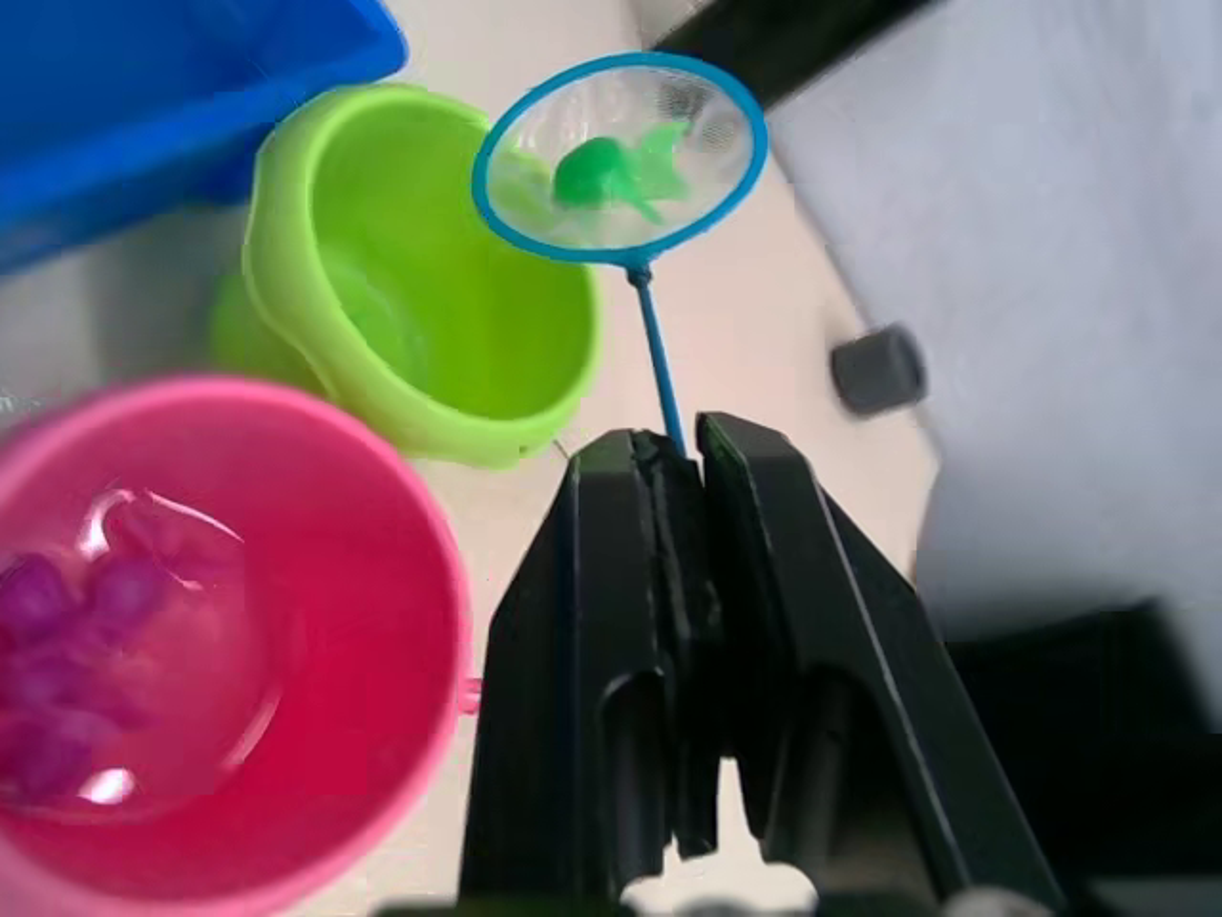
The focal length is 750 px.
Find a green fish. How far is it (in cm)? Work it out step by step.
Pixel: (600, 172)
Edges: (554, 172), (676, 172)
Size in the image = 676 − 554 = 122 px
Actual size ≈ 3.1 cm
Distance from the camera = focal length × actual size ÷ size in the image = 750 × 3.1 ÷ 122 = 19.1 cm
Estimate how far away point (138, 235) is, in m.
0.232
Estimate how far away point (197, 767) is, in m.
0.194
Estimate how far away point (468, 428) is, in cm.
20.6
